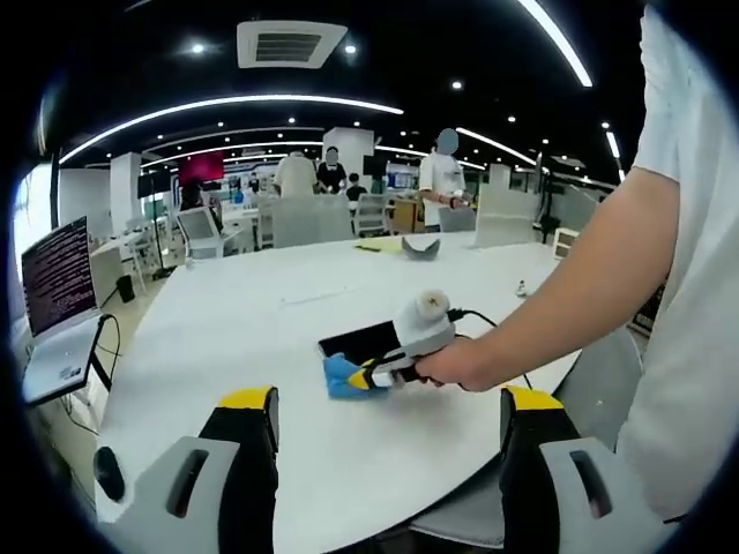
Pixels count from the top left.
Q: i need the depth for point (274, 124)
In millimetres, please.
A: 4445
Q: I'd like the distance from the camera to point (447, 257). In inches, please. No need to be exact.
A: 44
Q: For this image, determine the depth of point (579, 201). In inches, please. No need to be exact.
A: 165
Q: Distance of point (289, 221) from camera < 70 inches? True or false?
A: True.
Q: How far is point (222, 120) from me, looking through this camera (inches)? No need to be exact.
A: 138
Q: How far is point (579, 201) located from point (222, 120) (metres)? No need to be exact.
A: 8.27
